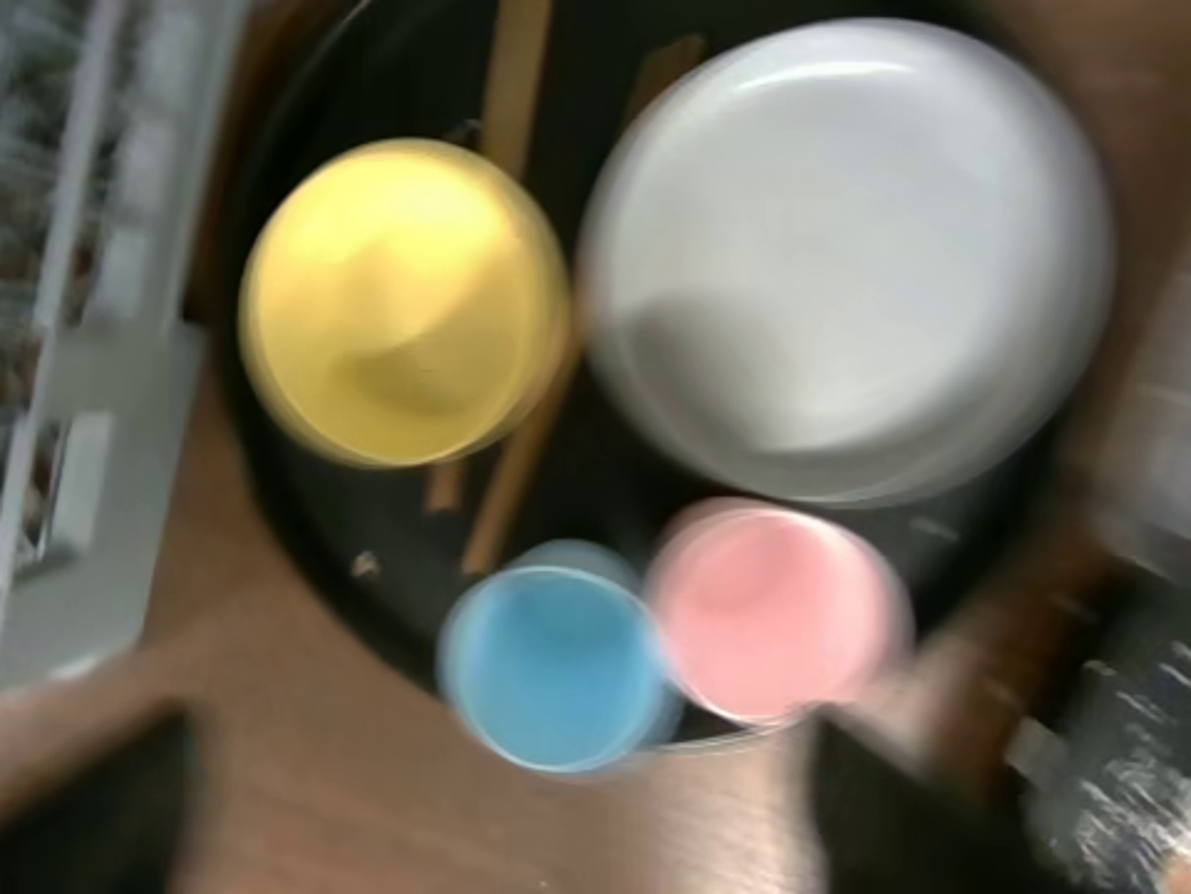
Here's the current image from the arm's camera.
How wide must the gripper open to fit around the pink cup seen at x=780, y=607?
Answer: 7.9 centimeters
